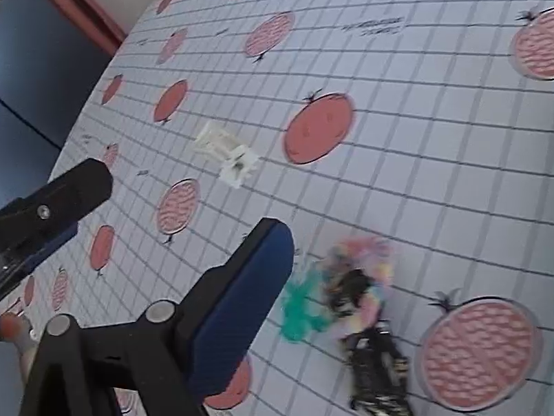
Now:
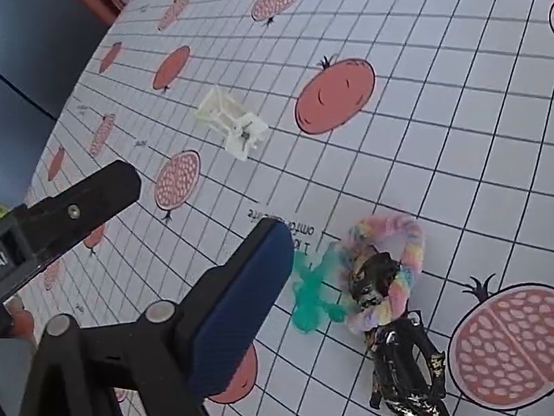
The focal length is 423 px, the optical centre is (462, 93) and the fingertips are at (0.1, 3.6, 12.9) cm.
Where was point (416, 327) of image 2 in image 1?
[384, 335]
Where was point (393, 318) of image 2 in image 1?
[365, 327]
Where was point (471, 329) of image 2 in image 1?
[437, 338]
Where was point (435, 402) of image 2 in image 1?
[401, 401]
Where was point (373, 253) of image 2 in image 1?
[348, 270]
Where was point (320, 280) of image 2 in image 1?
[305, 295]
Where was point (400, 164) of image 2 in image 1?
[376, 190]
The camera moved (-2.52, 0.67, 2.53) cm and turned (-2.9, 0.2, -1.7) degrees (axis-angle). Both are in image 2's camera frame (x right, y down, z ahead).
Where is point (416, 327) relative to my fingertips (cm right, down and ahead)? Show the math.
Match in image 1: (384, 335)
Lens distortion: too large to triangulate
Depth by eye: about 18.6 cm
Right of the camera: about -2.3 cm
Down from the camera: about 11.6 cm
From the fingertips = (right, down, depth) - fingertips = (-2.3, 11.6, 18.6) - (0.1, 3.6, 12.9) = (-2.4, 8.0, 5.7) cm
Between the fingers? no
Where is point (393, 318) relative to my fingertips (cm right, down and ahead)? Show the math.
Match in image 1: (365, 327)
Lens distortion: too large to triangulate
Depth by eye: about 18.3 cm
Right of the camera: about -3.3 cm
Down from the camera: about 10.9 cm
From the fingertips = (right, down, depth) - fingertips = (-3.3, 10.9, 18.3) - (0.1, 3.6, 12.9) = (-3.4, 7.3, 5.4) cm
Between the fingers? no
